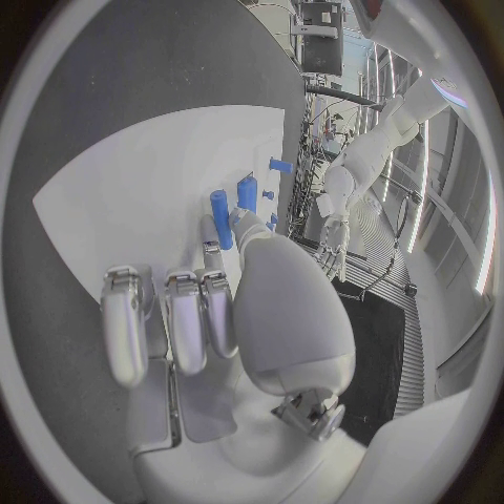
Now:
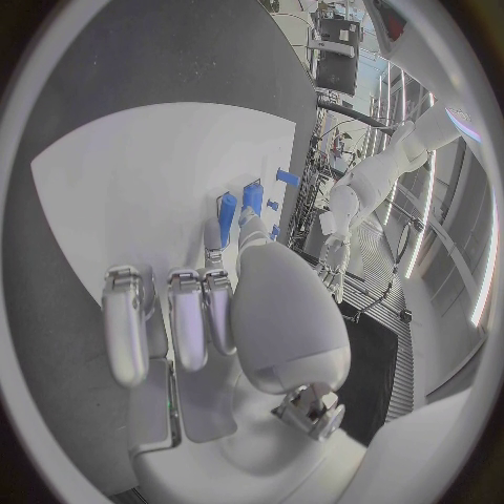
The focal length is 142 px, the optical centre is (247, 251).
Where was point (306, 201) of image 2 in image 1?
[302, 186]
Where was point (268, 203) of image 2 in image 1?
[263, 193]
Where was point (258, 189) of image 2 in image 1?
[252, 182]
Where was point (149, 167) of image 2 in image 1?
[148, 176]
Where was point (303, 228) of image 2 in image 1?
[302, 214]
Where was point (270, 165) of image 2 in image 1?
[262, 156]
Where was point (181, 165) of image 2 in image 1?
[177, 169]
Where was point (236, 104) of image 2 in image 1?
[225, 103]
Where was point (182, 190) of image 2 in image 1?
[180, 193]
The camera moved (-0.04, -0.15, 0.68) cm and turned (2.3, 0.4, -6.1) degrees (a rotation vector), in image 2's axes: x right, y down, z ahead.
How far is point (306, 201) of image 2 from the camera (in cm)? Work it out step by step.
Same point in image 1: (302, 186)
Lens distortion: too large to triangulate
Depth ≈ 69.8 cm
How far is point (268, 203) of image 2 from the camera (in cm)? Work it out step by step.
Same point in image 1: (263, 193)
Lens distortion: too large to triangulate
Depth ≈ 25.2 cm
